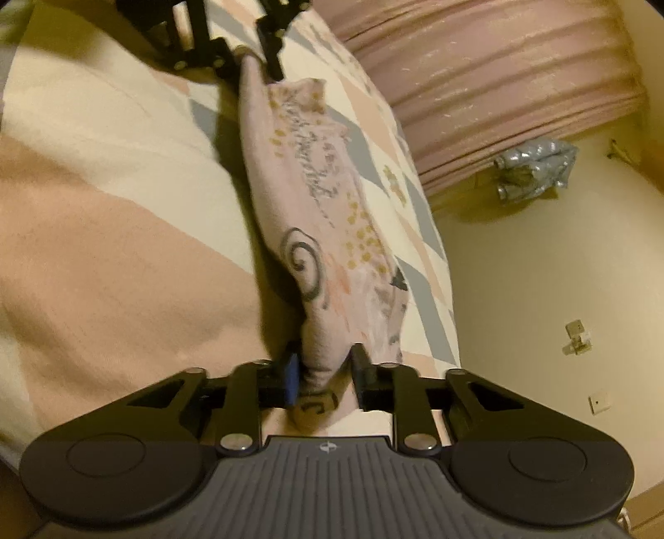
- Which one is more distant from the lens: pixel <419, 65> or pixel <216, 278>?
- pixel <419, 65>
- For my depth test, please say which of pixel <81, 383> and pixel <471, 299> is the farther object.
- pixel <471, 299>
- Find the real distance, not the image one, between pixel <419, 65> and pixel <96, 188>. Measure in centimeters. Roughly is fine.
- 198 cm
- Looking at this photo, what's the depth of pixel <506, 196> (centimeters)? Roughly is fine.
- 173 cm
- how far pixel <81, 383> from pixel <506, 196>
Measure in centimeters. Roughly is fine.
- 214 cm
- Estimate how far from the lens pixel <79, 229> is. Measure in centimeters. Roughly is fine.
- 7 cm
- distance from camera to pixel <96, 188> (centimeters)? Roughly is fine.
- 8 cm
- Work out how far pixel <471, 299> is from pixel <79, 229>. Measure in centimeters. Roughly is fine.
- 180 cm
